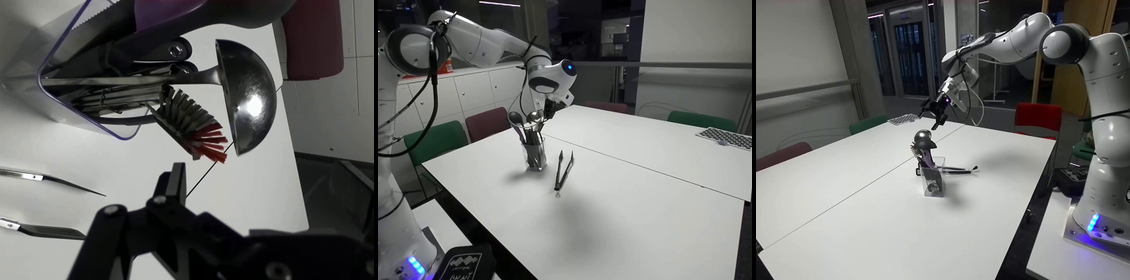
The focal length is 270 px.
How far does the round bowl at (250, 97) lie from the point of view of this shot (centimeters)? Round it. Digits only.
17
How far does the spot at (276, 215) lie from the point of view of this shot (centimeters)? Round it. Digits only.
94
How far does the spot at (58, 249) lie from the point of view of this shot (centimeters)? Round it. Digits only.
41
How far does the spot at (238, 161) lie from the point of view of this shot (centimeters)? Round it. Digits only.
72
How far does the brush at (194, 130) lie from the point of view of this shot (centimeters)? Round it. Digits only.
24
